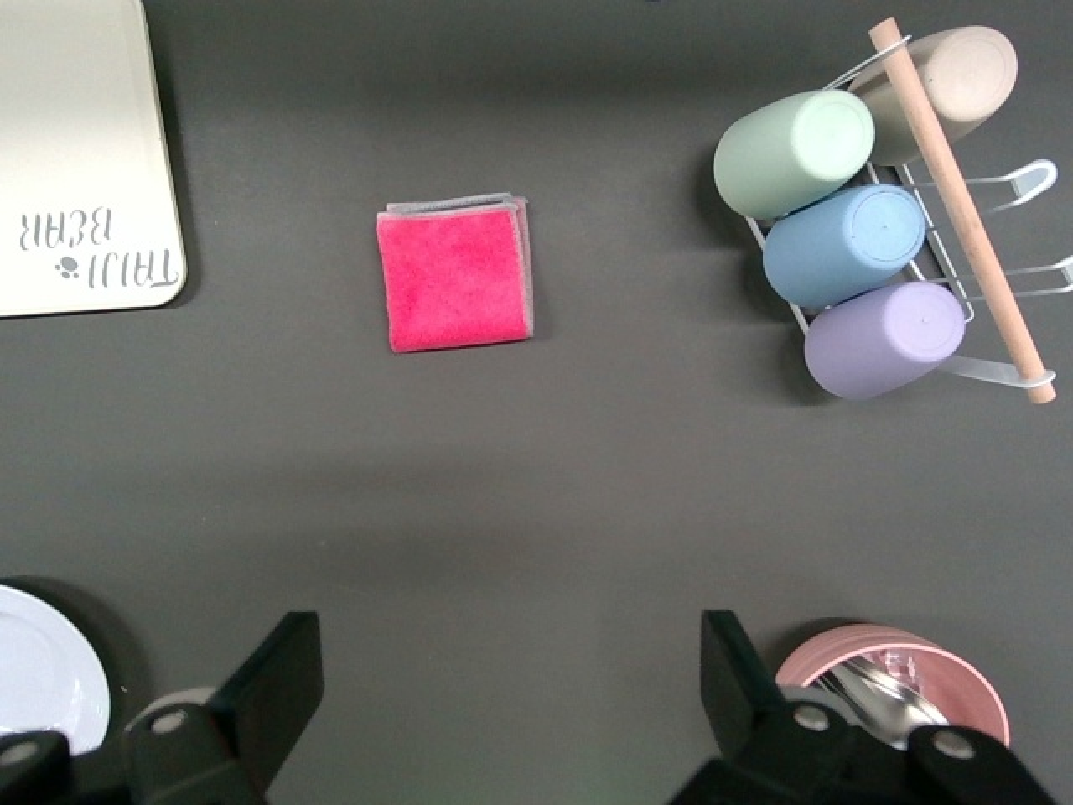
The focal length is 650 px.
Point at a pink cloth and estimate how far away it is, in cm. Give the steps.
Position in the image: (456, 255)
Edge pixels: (450, 200), (463, 346)
Size in pixels = √((463 - 450)² + (346 - 200)²) = 147 px
Physical size ≈ 12.0 cm
Depth = focal length × physical size / size in pixels = 650 × 12.0 / 147 = 53.1 cm
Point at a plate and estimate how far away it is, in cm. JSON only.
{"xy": [54, 683], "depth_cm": 60.2}
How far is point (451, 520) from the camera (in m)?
0.59
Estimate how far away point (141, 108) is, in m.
0.53
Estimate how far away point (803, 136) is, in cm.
39.4
